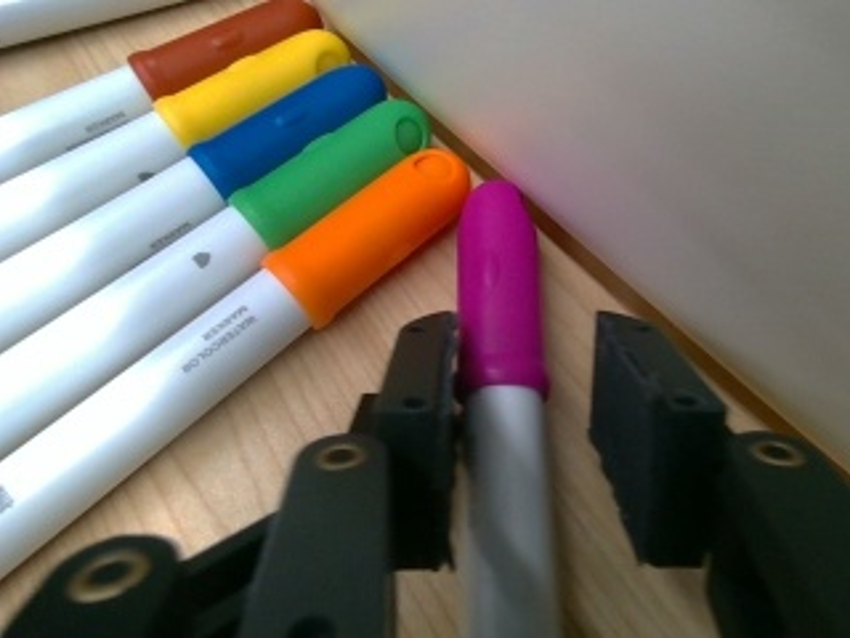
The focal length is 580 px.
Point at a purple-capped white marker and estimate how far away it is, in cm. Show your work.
Location: (503, 378)
Opposite edges: (467, 411), (543, 408)
Size in pixels = √((543 - 467)² + (411 - 408)²) = 76 px
Real size ≈ 1.2 cm
Depth = focal length · real size / size in pixels = 580 · 1.2 / 76 = 9.2 cm
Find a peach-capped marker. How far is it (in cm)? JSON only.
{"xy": [73, 461], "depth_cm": 9.4}
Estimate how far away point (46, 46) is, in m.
0.162
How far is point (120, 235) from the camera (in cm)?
11.6
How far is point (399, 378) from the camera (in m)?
0.074
